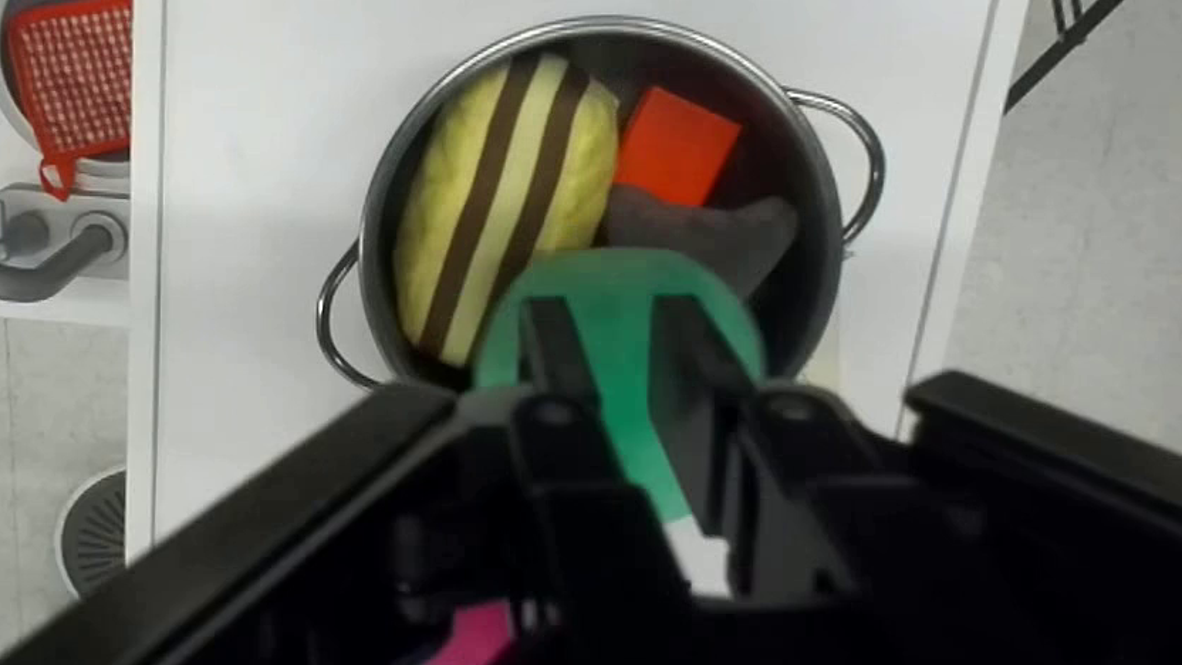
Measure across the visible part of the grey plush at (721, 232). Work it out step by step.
Physical size ≈ 4.7 cm
Edges: (613, 189), (782, 257)
Apparent size = √((782 - 613)² + (257 - 189)²) = 182 px
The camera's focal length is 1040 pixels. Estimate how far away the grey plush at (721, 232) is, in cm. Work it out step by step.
Depth = focal length · physical size / apparent size = 1040 · 4.7 / 182 = 26.9 cm
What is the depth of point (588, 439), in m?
0.12
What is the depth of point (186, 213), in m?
0.32
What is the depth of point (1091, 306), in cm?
115.8
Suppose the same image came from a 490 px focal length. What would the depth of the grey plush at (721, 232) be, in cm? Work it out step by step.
Depth = focal length · physical size / apparent size = 490 · 4.7 / 182 = 12.7 cm
